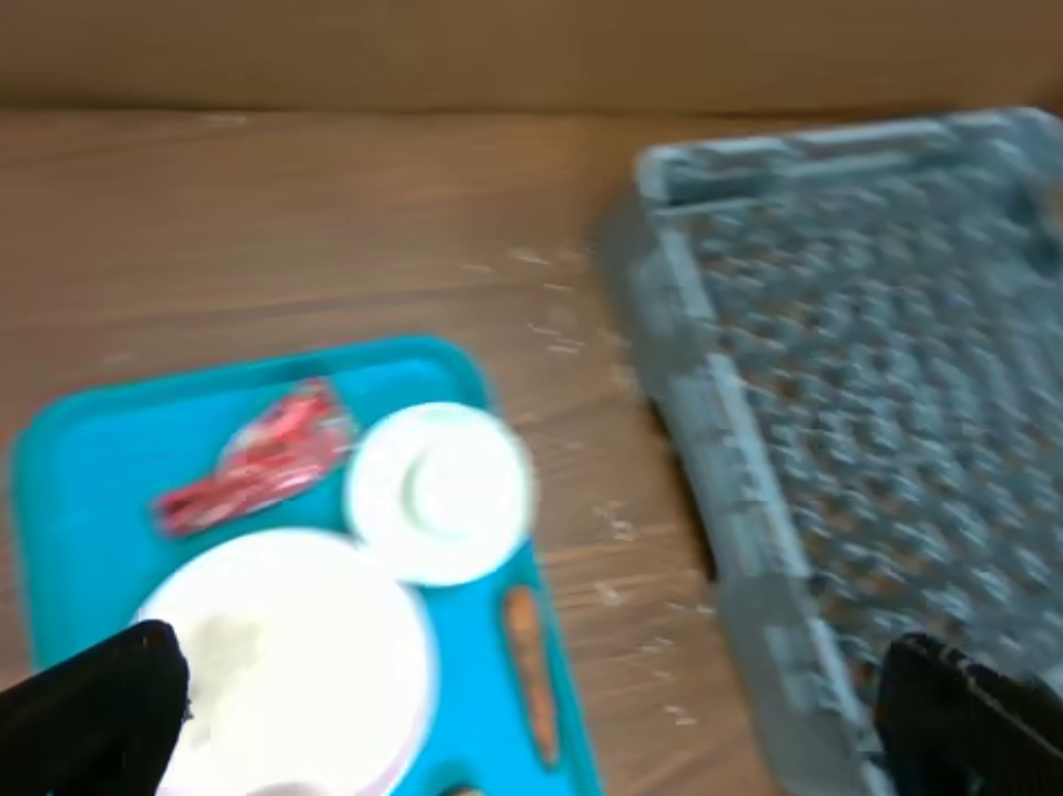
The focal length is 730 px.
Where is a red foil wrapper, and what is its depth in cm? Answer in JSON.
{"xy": [292, 446], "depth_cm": 47.0}
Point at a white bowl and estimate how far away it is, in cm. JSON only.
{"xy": [312, 725], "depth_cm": 45.3}
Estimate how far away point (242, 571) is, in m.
0.459
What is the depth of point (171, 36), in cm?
48.2
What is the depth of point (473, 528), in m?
0.454
